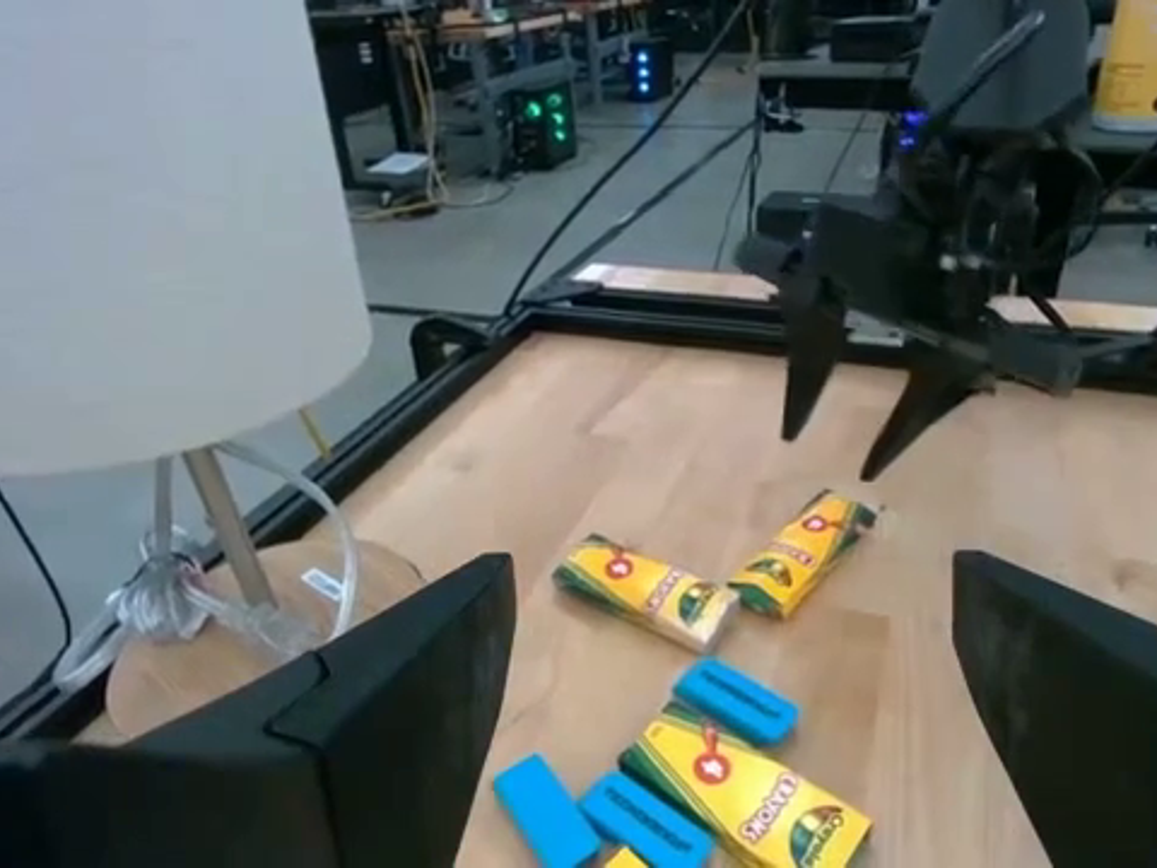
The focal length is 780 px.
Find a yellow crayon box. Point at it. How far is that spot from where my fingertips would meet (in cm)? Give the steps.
Where the fingertips would meet: at (727, 578), depth ~ 11.0 cm
Yellow crayon box: at (784, 570), depth ~ 40.6 cm
Ahead = object depth - fingertip depth = 40.6 - 11.0 = 29.6 cm
Right of the fingertips ~ 5.7 cm
Down from the fingertips ~ 4.7 cm
Straight-line distance = sqrt(ahead**2 + right**2 + down**2) = sqrt(29.6**2 + 5.7**2 + 4.7**2) = 30.5 cm
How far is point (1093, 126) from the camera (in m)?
1.020
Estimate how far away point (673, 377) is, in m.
0.640
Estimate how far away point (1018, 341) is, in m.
0.344
